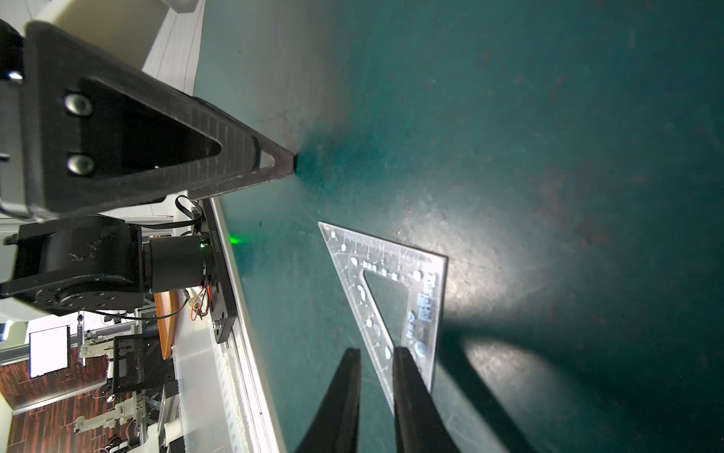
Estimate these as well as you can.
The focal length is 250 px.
### Give the depth of the triangle @ (427, 297) relative to the camera. Tell me briefly.
The triangle @ (427, 297) sits about 0.092 m away.

### What vertical correction in the tool frame aligns the tool tip with the triangle @ (427, 297)? Tell me briefly.
0.024 m up in the tool frame.

### What's the left-right separation from the fingertips to the triangle @ (427, 297)? Tell me briefly.
My estimate is 0.021 m right.

